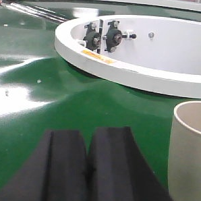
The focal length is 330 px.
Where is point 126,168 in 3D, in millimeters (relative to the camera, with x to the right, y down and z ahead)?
(7, 19, 97)

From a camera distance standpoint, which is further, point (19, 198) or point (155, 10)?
point (155, 10)

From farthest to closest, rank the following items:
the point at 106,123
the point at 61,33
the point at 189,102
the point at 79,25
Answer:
the point at 79,25 > the point at 61,33 > the point at 106,123 > the point at 189,102

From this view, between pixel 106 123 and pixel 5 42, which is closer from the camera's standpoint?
pixel 106 123

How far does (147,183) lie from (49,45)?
29.89 inches

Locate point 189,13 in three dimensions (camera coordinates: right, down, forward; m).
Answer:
(0.401, -0.391, 1.489)

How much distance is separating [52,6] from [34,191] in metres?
1.283

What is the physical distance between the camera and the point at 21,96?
54.5cm

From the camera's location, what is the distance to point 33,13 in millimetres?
1136

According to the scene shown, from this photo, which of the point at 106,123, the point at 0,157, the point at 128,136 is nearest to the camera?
the point at 128,136

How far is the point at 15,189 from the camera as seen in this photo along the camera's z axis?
8.8 centimetres

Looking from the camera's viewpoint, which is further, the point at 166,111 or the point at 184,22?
the point at 184,22

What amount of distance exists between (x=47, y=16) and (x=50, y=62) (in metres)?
0.467

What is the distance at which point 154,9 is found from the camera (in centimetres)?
152.5

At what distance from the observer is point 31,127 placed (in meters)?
0.463

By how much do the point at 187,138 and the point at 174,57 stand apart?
865 millimetres

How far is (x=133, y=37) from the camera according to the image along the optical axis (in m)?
1.097

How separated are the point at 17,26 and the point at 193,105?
717mm

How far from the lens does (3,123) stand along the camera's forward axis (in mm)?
463

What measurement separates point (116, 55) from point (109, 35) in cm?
8.8

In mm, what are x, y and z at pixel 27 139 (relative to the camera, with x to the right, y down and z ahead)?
(-95, 50, 437)

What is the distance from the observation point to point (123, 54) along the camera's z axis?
43.71 inches
